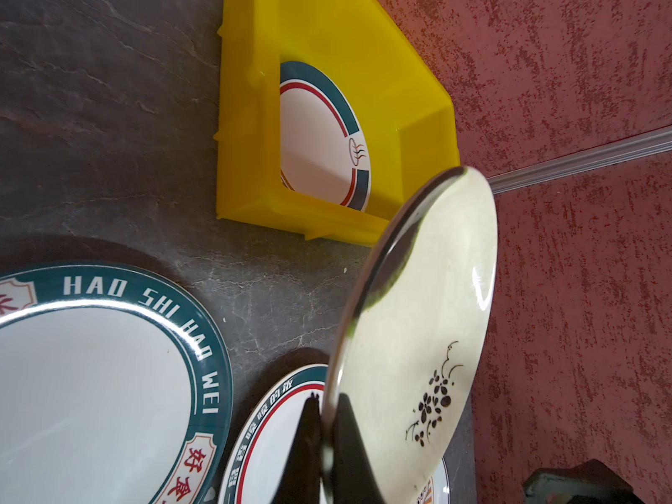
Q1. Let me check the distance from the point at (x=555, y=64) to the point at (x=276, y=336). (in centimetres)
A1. Around 54.6 cm.

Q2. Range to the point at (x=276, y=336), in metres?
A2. Around 0.277 m.

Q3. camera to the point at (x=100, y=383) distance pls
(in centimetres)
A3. Around 17.0 cm.

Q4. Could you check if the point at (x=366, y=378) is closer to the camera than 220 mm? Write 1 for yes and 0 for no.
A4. 1

